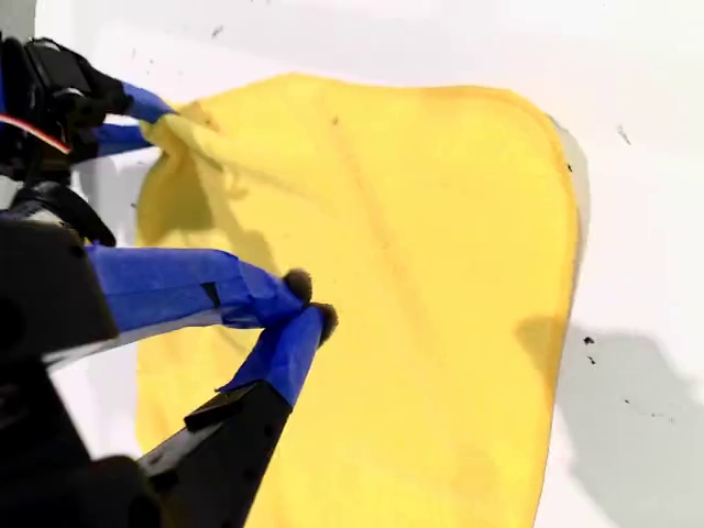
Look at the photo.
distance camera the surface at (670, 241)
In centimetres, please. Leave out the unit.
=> 19.4
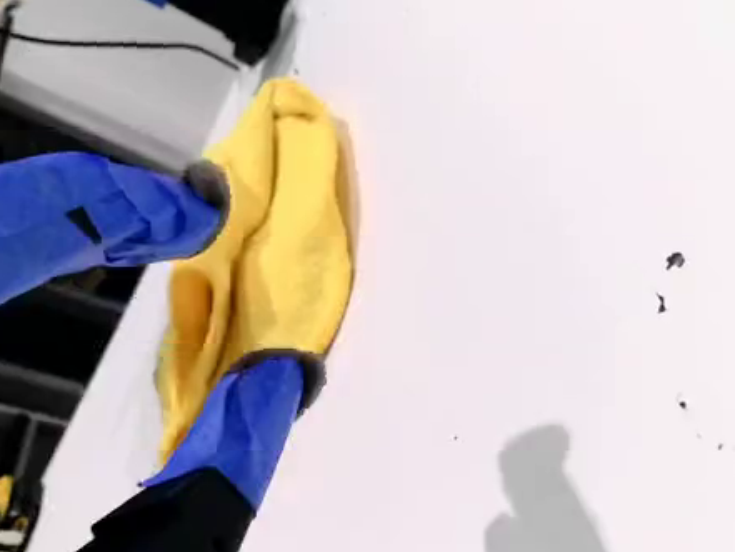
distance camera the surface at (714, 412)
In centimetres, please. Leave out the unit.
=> 12.3
